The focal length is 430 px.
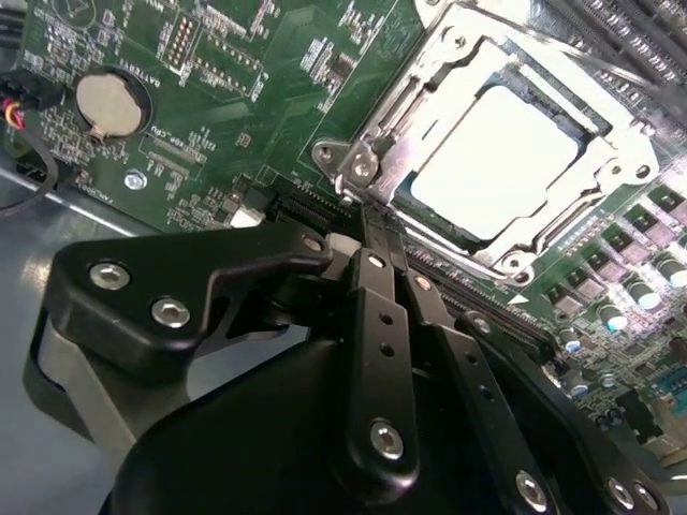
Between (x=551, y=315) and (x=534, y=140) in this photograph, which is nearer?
(x=534, y=140)

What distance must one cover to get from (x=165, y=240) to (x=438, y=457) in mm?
65

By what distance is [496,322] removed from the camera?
181 millimetres

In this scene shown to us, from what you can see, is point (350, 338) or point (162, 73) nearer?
point (350, 338)

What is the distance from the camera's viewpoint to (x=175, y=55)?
12.9 centimetres

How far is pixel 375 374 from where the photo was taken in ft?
0.245

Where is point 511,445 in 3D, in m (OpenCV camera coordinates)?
(0.029, 0.033, 0.072)

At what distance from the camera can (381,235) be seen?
14.1cm

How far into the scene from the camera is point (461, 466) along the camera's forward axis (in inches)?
2.83

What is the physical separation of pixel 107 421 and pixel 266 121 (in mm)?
103

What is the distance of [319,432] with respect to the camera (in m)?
0.067

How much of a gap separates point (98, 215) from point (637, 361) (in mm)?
242

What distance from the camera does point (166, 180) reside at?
0.501 feet

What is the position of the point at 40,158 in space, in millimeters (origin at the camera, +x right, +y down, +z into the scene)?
(-102, -33, 143)

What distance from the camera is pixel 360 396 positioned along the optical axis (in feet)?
0.224

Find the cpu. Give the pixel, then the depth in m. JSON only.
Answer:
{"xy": [496, 160], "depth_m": 0.136}

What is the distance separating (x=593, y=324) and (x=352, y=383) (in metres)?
0.159

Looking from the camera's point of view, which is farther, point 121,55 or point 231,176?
point 231,176
